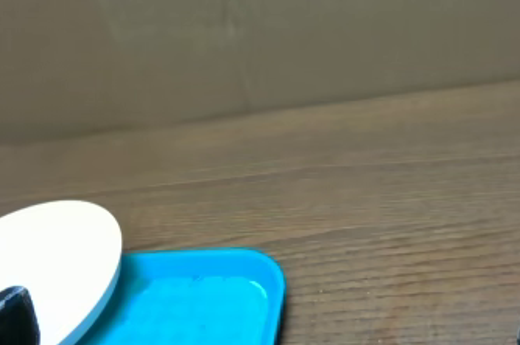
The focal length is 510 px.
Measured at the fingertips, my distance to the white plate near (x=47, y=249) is 39.7 centimeters.
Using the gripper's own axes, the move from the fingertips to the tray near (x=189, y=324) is 6.1 centimeters left, 19.4 centimeters down and 18.8 centimeters forward.
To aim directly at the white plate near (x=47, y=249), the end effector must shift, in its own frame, down.
